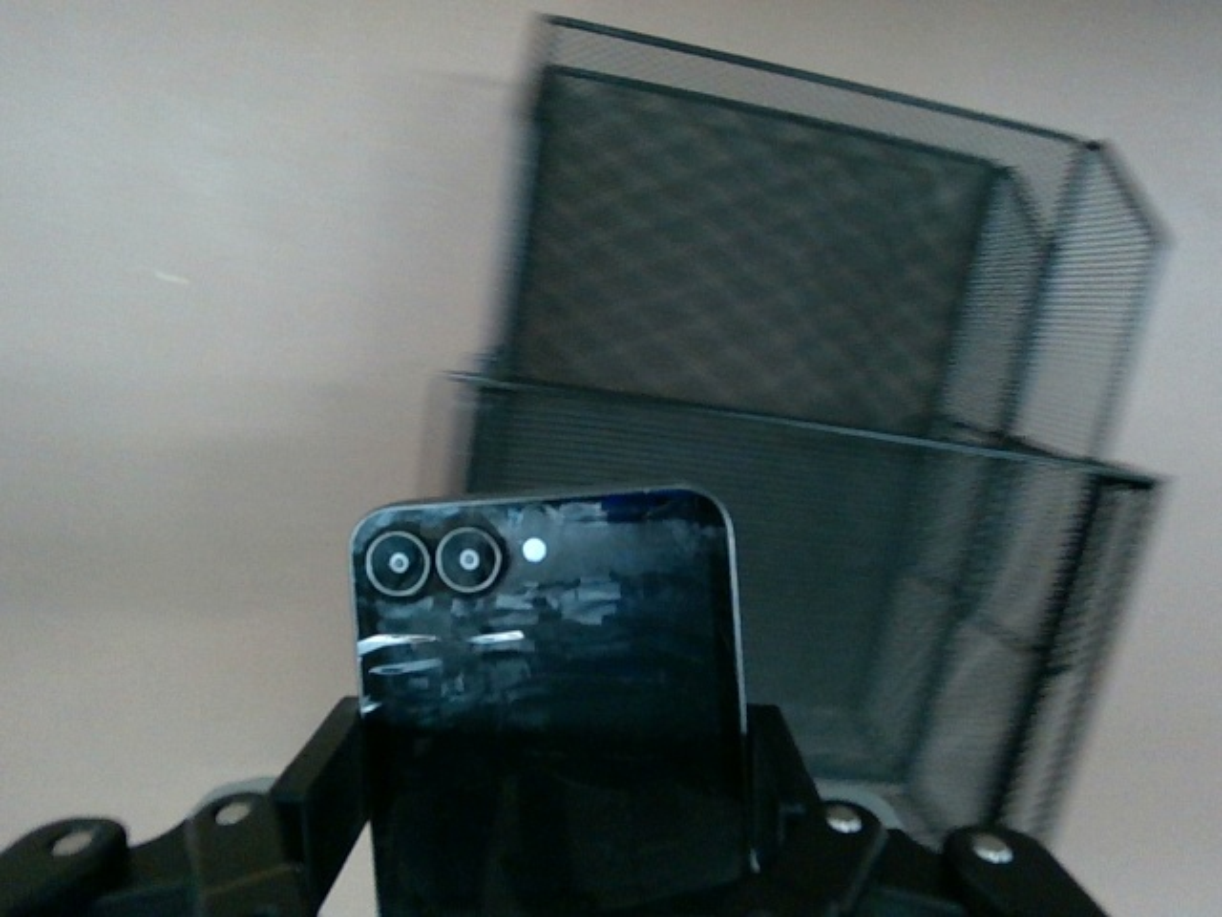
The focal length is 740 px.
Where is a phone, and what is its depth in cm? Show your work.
Position in the image: (548, 648)
Endpoints: (362, 719), (743, 694)
Span in pixels = √((743 - 362)² + (719 - 694)²) = 382 px
True span ≈ 7.6 cm
Depth = focal length × true span / span in pixels = 740 × 7.6 / 382 = 14.7 cm
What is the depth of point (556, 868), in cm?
14.6
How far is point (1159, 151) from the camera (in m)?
0.393
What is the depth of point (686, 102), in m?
0.358
